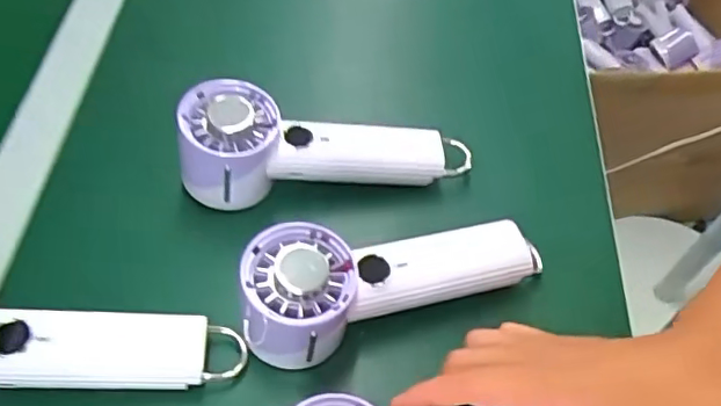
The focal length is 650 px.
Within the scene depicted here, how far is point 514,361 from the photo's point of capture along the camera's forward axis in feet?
1.120

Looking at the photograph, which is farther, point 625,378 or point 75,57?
point 75,57

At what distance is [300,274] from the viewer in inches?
13.80

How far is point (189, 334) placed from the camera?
0.377 meters

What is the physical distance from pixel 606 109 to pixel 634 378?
30.66 inches

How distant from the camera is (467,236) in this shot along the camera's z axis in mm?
412

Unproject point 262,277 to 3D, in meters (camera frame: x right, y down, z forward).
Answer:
(-0.054, 0.041, 0.357)

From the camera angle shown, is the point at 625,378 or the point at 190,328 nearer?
the point at 625,378

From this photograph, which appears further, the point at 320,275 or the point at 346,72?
the point at 346,72

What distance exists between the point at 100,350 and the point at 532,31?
1.973ft

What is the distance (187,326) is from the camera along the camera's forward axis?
37.8cm

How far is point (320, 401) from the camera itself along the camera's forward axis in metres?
0.316

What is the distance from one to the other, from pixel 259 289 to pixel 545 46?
1.842ft

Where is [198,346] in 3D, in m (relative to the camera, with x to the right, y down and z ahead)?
(-0.093, 0.082, 0.375)

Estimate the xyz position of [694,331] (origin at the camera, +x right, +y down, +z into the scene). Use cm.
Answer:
(16.6, 6.4, 32.3)

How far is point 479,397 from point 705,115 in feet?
2.889

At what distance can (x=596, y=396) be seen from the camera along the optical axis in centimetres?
30.8

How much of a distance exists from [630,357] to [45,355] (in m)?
0.303

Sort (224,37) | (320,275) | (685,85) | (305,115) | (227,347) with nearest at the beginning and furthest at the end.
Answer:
(320,275) → (227,347) → (224,37) → (305,115) → (685,85)

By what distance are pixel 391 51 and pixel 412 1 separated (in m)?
0.065

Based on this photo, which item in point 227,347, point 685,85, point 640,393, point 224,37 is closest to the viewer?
point 640,393

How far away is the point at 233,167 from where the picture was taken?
1.333ft

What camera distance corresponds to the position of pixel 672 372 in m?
0.308
